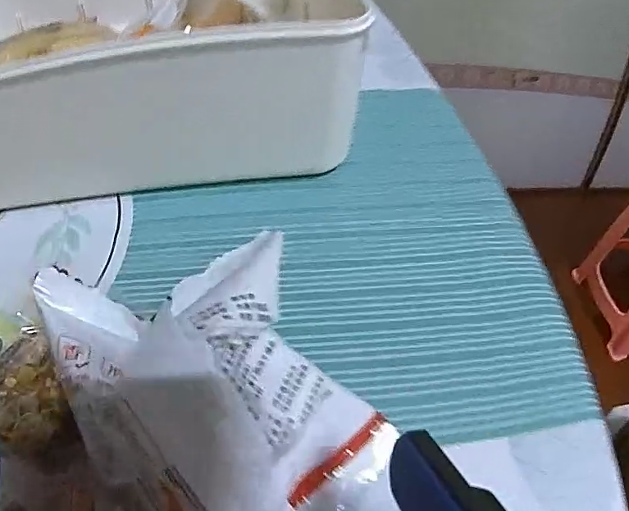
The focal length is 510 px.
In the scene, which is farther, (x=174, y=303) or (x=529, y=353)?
(x=529, y=353)

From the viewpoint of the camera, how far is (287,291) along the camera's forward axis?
0.698ft

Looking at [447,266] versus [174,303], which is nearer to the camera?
[174,303]

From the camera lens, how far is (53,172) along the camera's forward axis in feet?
0.734

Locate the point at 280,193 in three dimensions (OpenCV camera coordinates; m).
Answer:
(-0.017, -0.031, 0.252)

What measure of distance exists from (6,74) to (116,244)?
0.316 ft

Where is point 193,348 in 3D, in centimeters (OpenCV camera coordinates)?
(-2.9, 2.2, 11.7)

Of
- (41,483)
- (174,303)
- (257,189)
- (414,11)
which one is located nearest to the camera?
(41,483)

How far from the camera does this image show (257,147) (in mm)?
236

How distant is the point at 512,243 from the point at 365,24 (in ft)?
0.407

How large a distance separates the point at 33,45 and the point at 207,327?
244 mm

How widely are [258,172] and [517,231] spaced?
136 mm

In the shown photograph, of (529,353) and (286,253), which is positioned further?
(286,253)

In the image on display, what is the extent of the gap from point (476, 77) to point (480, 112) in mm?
96

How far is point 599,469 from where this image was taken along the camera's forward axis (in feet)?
0.541

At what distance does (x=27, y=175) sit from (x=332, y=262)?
0.157 m

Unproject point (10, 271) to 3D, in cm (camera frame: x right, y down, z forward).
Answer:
(-14.7, 0.6, 21.2)

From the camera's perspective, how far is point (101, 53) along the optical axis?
177 mm

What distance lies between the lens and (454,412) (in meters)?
0.180

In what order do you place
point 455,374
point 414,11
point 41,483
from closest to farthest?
point 41,483
point 455,374
point 414,11

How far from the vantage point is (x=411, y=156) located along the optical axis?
27.7 centimetres

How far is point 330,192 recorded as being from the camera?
25.4 cm

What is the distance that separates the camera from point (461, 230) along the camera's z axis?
0.241 metres
